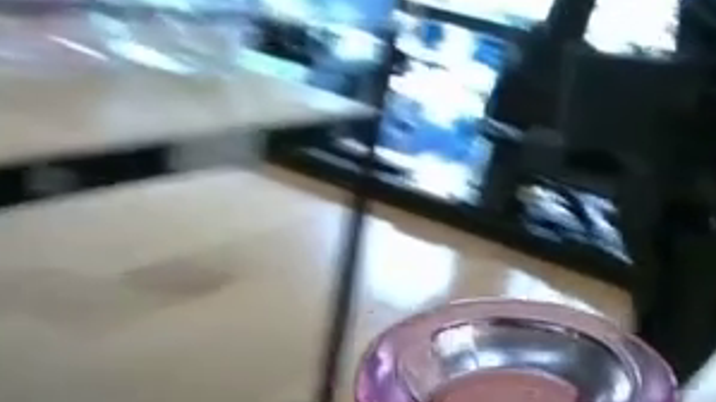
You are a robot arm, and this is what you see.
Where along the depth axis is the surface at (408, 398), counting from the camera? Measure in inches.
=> 3.3 inches
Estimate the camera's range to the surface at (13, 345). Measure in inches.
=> 14.8 inches
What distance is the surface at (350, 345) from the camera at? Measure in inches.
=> 17.3 inches
